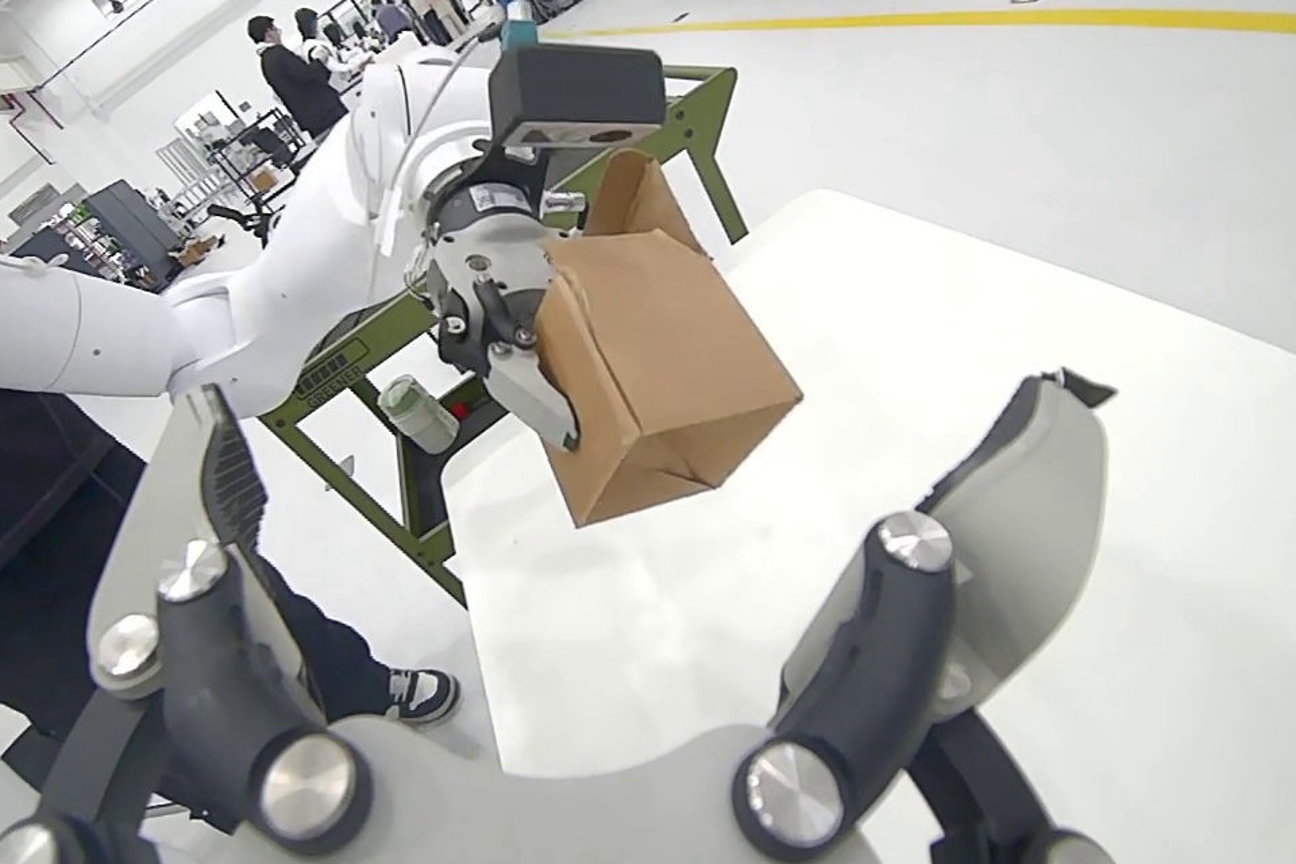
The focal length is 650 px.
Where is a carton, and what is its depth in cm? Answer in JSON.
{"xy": [651, 367], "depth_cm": 25.2}
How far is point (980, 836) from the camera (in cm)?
6.9
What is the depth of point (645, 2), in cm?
508.1
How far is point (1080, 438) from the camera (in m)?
0.082
